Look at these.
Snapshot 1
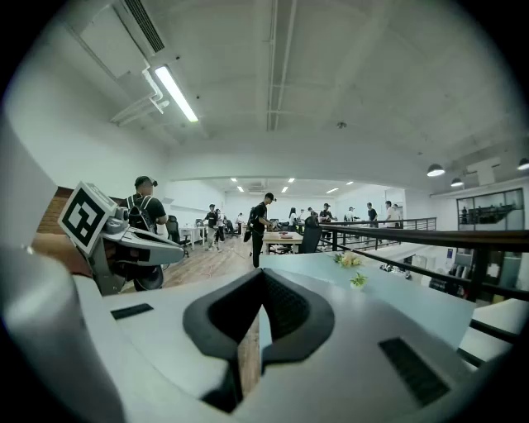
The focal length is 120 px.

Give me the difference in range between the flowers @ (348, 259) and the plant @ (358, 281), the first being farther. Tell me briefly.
About 0.32 m.
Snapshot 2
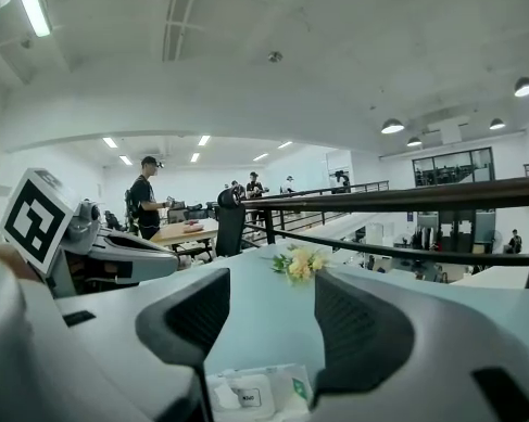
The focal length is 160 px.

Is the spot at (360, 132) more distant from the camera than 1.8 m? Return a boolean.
True
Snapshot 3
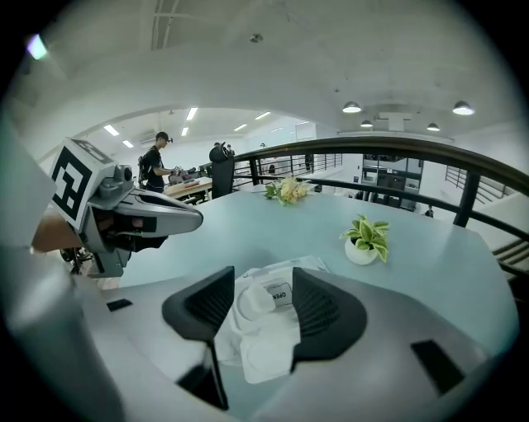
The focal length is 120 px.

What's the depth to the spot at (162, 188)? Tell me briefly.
1.53 m, roughly.
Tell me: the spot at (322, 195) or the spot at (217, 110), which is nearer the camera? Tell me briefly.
The spot at (322, 195).
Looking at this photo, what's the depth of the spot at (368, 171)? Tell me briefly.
I'd say 5.33 m.
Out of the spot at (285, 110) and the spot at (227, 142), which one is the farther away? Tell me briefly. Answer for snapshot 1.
The spot at (227, 142) is deeper.
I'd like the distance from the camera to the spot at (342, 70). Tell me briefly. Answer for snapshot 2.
Somewhere near 2.33 m.
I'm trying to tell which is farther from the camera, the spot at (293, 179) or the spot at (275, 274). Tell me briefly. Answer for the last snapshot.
Looks like the spot at (293, 179).
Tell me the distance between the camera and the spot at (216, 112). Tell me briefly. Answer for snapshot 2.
It's about 2.30 m away.
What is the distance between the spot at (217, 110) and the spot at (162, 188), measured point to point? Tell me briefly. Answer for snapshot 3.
Estimated: 3.86 m.
